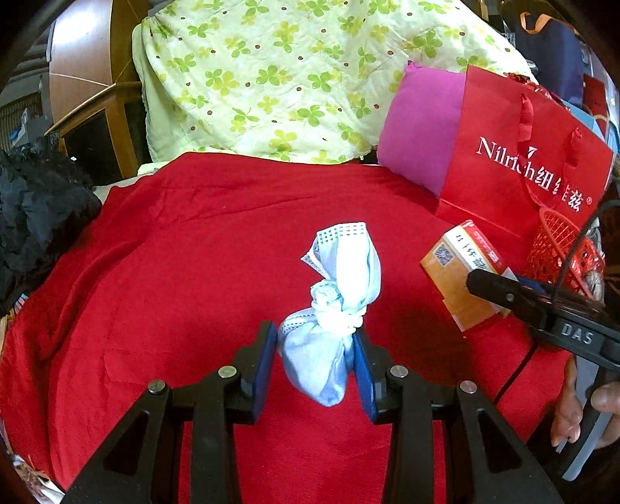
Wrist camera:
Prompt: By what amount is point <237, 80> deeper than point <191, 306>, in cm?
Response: 36.2

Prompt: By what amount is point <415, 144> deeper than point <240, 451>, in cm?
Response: 34.1

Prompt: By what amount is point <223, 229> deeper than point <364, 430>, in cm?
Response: 25.8

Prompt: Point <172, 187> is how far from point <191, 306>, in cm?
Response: 36.2

